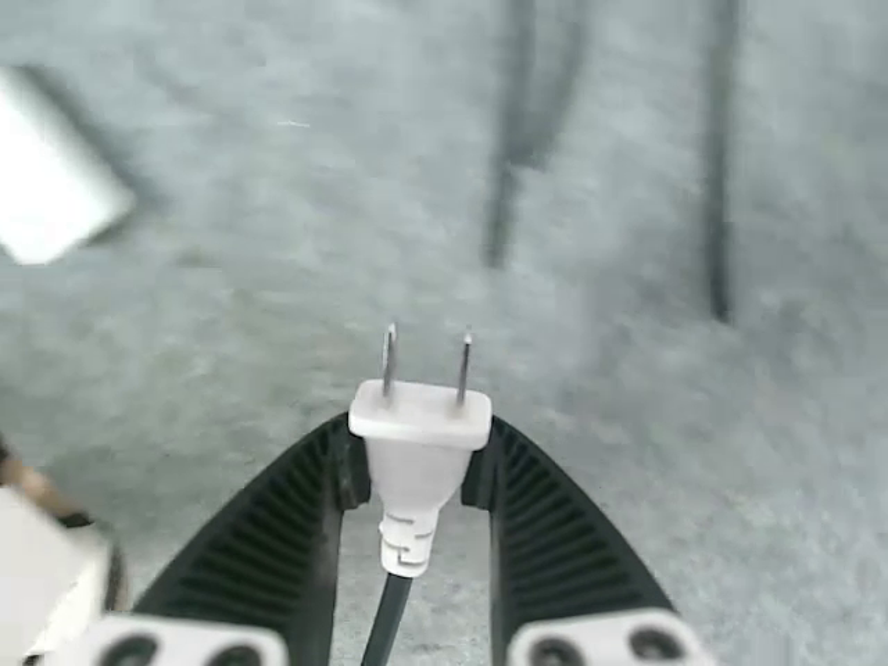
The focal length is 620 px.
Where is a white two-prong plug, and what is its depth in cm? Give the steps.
Pixel: (418, 465)
Endpoints: (349, 428), (462, 482)
Span in pixels = sqrt((462 - 349)**2 + (482 - 428)**2) = 125 px
Actual span ~ 2.4 cm
Depth = focal length * actual span / span in pixels = 620 * 2.4 / 125 = 11.9 cm
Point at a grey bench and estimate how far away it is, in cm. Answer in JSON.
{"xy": [665, 348], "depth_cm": 22.5}
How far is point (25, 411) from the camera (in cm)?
22.8
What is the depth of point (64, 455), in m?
0.24
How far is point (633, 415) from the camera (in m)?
0.24
